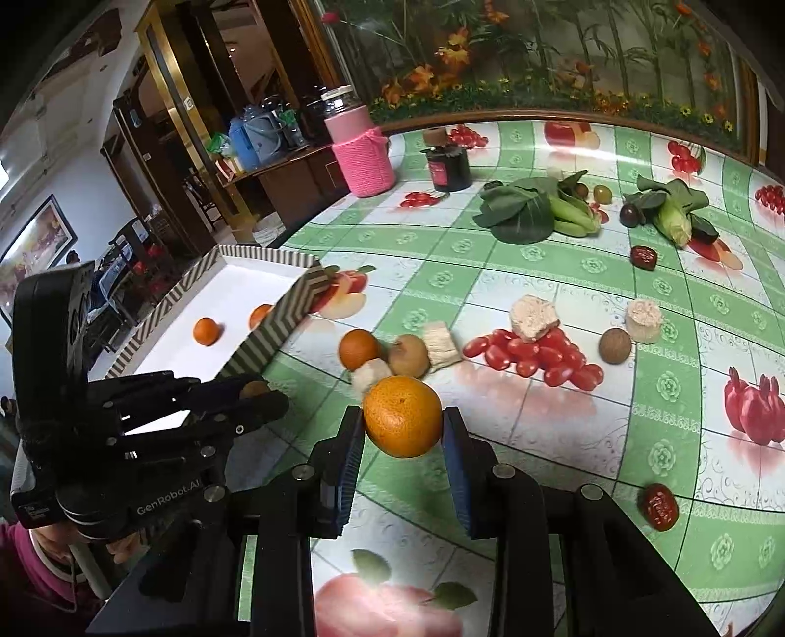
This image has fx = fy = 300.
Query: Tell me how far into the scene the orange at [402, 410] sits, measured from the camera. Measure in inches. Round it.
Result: 4 in
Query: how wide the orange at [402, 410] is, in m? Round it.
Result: 0.03 m
